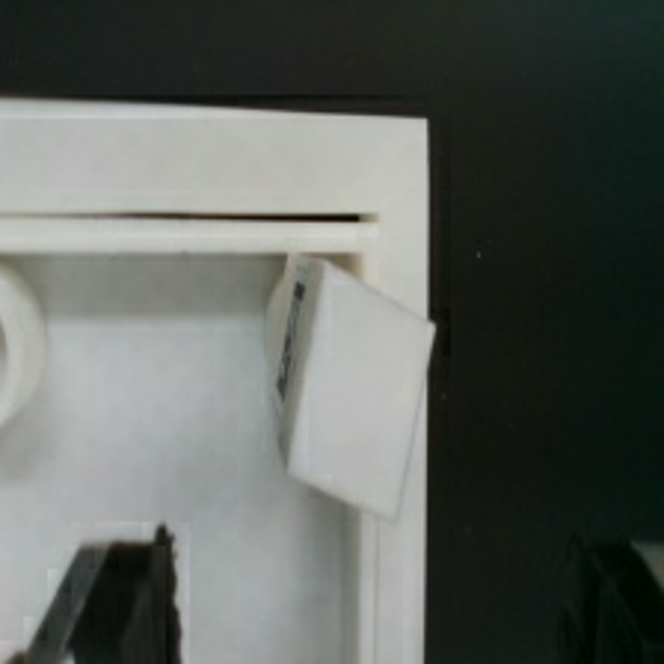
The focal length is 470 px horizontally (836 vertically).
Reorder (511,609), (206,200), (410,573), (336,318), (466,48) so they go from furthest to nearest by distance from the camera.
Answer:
(511,609) → (466,48) → (410,573) → (206,200) → (336,318)

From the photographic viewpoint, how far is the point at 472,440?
0.228m

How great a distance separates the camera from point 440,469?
22.5cm

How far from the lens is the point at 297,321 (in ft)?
0.429

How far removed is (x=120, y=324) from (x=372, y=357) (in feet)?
0.386

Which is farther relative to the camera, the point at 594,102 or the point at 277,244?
the point at 594,102

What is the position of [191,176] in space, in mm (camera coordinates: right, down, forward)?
(-51, -30, 164)

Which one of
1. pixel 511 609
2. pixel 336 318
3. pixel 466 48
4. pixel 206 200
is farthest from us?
pixel 511 609

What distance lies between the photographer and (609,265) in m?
0.240

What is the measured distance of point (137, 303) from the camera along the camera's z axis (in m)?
0.186

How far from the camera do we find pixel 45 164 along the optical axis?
0.505ft

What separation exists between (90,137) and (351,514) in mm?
128

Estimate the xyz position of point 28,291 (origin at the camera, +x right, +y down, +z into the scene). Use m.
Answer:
(-0.111, -0.007, 0.169)

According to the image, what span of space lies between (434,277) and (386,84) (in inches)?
2.12

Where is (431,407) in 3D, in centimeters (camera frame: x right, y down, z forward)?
(4.5, 2.2, 22.2)

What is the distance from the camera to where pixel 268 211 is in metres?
0.171

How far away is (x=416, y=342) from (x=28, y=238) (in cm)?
12.7

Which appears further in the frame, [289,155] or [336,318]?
[289,155]

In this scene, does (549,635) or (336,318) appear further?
(549,635)

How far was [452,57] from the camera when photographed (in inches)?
8.44

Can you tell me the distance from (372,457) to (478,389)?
12.7cm

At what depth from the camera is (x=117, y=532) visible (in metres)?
0.189

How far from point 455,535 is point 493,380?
4.6 cm
